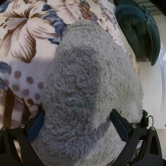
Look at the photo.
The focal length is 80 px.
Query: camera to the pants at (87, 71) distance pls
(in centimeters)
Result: That's 9.9cm.
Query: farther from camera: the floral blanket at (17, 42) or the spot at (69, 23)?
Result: The spot at (69, 23).
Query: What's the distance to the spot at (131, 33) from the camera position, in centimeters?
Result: It's 39.5cm away.
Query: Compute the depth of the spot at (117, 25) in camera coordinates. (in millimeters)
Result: Close to 360mm.
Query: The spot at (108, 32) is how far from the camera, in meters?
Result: Approximately 0.264m.
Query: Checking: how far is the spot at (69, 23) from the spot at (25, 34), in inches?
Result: Straight line: 4.1in.
